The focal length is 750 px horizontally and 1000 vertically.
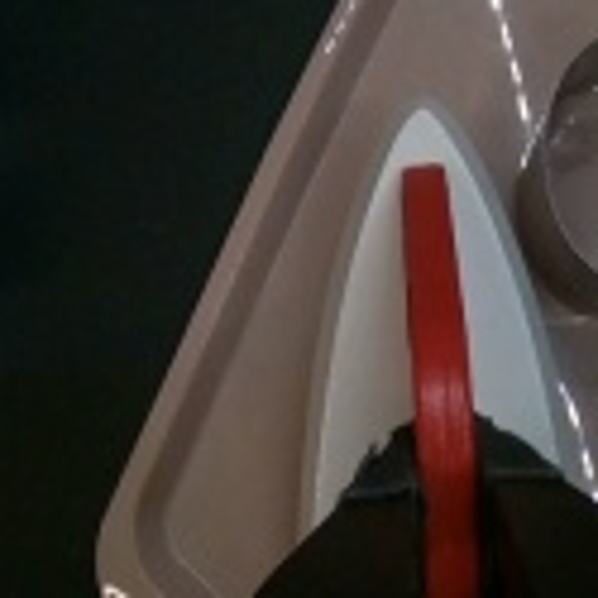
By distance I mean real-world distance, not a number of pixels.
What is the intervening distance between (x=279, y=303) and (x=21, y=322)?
79mm

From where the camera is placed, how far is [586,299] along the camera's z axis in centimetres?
21.2

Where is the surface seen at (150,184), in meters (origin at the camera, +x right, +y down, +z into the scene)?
(-0.045, -0.027, 0.247)

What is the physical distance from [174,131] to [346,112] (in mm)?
55

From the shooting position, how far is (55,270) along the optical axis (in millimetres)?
245

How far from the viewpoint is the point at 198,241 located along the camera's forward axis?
24.4 cm

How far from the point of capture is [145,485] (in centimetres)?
22.4

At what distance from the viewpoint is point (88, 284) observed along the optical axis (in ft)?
0.80

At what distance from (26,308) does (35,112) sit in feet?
0.15

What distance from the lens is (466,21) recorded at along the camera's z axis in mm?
246

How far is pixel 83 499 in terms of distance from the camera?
234mm

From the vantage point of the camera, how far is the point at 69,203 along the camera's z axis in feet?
0.81

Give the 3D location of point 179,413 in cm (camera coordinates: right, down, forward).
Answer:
(-3.4, 2.6, 22.6)

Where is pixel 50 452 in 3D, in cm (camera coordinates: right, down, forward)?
(-7.4, 3.5, 23.7)

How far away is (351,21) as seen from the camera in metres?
0.24

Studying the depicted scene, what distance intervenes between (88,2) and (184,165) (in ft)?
0.17

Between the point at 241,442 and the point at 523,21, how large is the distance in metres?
0.14
